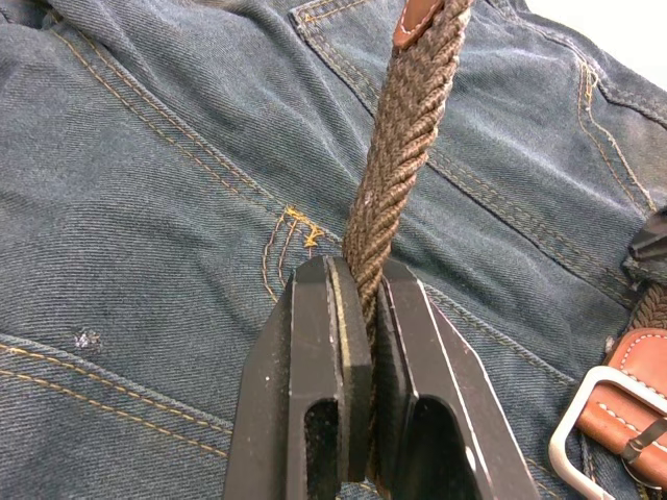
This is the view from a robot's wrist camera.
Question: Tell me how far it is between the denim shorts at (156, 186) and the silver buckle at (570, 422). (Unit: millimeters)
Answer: approx. 168 mm

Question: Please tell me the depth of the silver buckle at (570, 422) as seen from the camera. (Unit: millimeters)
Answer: approx. 135 mm

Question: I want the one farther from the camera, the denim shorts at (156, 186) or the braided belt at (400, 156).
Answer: the denim shorts

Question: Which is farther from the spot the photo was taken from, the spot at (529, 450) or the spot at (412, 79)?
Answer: the spot at (529, 450)

